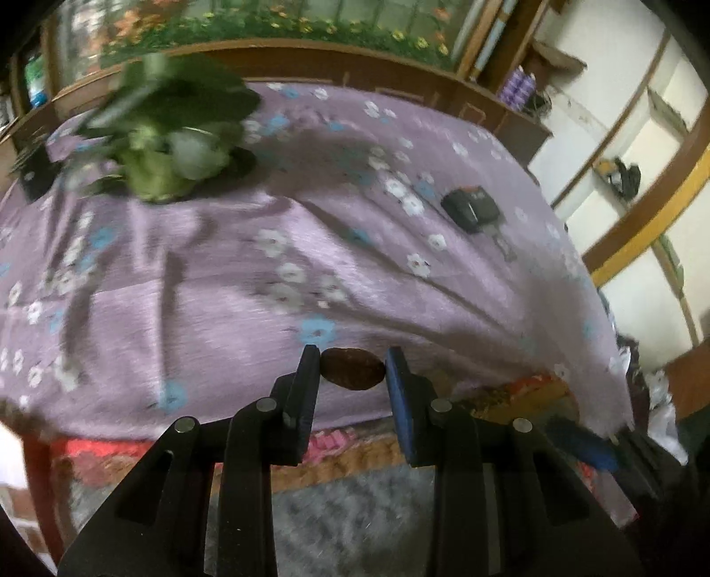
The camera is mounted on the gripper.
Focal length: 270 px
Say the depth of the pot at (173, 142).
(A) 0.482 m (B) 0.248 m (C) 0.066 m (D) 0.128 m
(D) 0.128 m
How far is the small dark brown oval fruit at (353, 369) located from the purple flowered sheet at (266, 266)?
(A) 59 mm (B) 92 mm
(B) 92 mm
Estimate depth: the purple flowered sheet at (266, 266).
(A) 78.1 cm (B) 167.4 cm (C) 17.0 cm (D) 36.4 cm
(C) 17.0 cm
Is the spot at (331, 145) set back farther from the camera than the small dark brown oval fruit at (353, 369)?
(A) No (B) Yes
(B) Yes
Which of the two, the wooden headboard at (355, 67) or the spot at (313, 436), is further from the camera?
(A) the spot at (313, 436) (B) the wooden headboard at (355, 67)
(B) the wooden headboard at (355, 67)
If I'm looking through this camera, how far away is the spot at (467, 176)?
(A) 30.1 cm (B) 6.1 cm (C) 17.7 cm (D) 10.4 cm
(A) 30.1 cm
